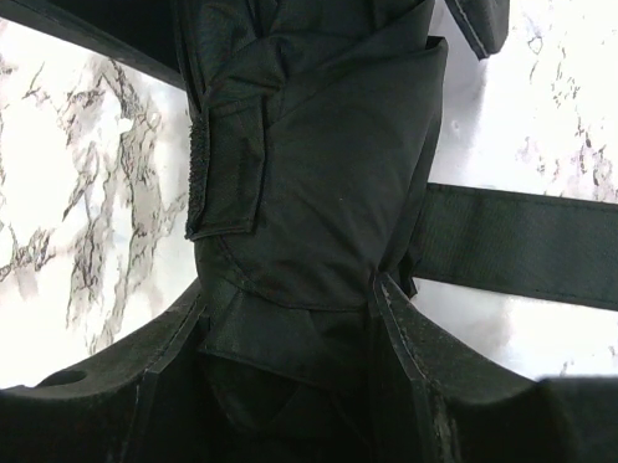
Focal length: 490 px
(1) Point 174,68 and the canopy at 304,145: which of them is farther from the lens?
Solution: Point 174,68
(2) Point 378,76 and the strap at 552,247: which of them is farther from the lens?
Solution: The strap at 552,247
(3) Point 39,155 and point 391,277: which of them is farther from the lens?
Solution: Point 39,155
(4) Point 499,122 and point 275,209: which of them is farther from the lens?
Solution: Point 499,122
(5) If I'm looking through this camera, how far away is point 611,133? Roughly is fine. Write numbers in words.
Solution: Fourteen centimetres
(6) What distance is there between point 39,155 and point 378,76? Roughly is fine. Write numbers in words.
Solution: Sixteen centimetres
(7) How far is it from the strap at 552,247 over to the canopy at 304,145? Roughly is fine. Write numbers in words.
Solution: Eight centimetres
